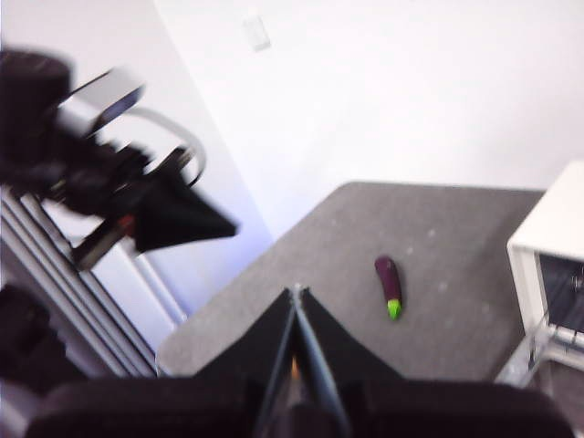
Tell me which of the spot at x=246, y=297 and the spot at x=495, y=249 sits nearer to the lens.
the spot at x=495, y=249
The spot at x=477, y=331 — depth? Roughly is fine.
0.67 metres
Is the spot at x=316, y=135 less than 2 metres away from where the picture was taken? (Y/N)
Y
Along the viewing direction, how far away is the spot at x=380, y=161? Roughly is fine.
1.19 metres
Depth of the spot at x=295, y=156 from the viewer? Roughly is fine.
1.43 metres
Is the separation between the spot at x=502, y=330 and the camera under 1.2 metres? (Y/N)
Y
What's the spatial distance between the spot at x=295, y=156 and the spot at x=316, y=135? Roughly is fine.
0.16 metres
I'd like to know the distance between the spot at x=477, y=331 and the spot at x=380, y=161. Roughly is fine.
0.62 metres
